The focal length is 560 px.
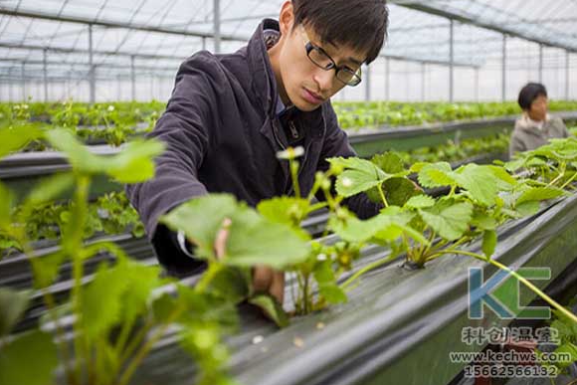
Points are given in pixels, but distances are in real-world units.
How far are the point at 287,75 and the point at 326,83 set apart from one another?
13cm

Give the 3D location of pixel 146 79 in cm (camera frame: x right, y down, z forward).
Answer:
(-597, -477, 2360)

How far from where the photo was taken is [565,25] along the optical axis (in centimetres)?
1761

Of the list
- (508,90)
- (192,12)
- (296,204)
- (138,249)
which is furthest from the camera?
(508,90)

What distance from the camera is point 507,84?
2537cm

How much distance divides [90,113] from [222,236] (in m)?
3.83

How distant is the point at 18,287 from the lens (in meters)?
2.48

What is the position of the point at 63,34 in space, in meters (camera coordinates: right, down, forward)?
(-5.28, -3.71, 13.14)

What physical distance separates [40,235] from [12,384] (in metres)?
2.82

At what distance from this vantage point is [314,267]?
74cm

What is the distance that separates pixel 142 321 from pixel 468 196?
831mm

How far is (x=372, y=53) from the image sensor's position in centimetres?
121

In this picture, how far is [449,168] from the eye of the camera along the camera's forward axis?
1220 mm

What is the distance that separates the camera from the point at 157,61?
19059mm

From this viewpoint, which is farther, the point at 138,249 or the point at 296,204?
the point at 138,249

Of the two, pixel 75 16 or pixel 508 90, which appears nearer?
pixel 75 16

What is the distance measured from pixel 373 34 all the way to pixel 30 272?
207 centimetres

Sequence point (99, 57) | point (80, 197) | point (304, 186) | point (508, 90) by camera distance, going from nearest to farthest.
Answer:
point (80, 197) → point (304, 186) → point (99, 57) → point (508, 90)

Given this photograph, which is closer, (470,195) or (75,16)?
(470,195)

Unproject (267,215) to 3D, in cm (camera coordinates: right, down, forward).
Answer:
(-3, 3, 66)

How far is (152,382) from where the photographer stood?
1.92 ft

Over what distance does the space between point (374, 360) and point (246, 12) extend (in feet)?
41.7

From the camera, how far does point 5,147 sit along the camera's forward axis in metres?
0.55
